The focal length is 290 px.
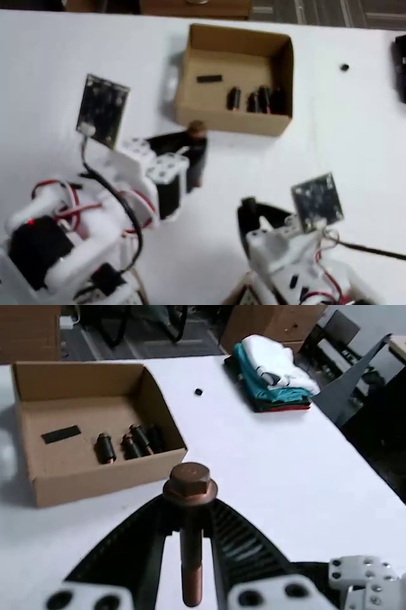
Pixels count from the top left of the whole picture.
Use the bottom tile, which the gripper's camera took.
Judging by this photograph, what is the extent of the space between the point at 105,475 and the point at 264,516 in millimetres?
252

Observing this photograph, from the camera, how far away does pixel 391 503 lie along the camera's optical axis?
586mm

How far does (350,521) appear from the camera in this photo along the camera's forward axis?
51.3 cm

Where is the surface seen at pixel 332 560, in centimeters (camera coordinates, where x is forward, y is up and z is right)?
(20.0, -7.2, 9.0)

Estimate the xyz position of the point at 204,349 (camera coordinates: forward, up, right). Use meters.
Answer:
(2.157, 0.804, 0.016)

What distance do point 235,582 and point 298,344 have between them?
2674 mm

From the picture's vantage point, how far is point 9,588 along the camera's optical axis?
11.31 inches

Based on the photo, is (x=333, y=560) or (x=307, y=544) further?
(x=307, y=544)

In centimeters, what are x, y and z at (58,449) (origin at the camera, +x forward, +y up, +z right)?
(39.8, 1.0, -20.0)

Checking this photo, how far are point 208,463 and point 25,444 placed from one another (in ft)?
0.863

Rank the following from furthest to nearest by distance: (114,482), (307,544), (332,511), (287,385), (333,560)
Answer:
(287,385), (332,511), (307,544), (114,482), (333,560)

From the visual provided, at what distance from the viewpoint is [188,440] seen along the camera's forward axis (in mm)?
499

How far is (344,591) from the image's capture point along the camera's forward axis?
17.8 cm

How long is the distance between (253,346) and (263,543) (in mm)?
623

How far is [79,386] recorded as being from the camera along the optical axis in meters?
0.440

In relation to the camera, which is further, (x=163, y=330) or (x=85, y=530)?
(x=163, y=330)

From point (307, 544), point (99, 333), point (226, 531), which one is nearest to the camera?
point (226, 531)

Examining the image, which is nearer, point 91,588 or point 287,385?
point 91,588

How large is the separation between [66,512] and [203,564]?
0.184 m

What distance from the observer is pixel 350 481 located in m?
0.585

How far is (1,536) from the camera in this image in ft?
1.026

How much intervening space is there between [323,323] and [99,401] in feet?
10.685

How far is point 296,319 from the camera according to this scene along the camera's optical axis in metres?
2.127
